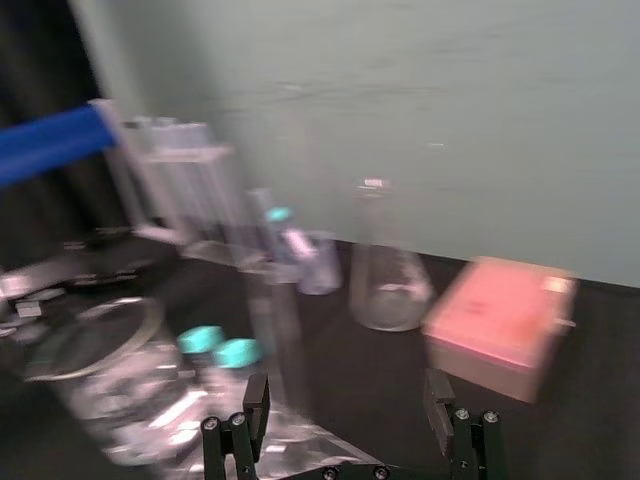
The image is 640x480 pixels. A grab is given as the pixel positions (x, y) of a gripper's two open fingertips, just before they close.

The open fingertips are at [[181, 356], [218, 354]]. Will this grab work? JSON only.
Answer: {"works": true}

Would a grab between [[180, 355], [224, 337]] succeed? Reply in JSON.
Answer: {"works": true}

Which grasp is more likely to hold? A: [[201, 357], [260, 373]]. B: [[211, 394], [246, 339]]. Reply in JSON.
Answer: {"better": "B", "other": "blocked"}

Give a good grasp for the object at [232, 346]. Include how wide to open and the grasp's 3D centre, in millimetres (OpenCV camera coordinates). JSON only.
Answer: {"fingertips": [[210, 370], [264, 348]], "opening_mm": 53, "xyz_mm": [-82, 108, 376]}

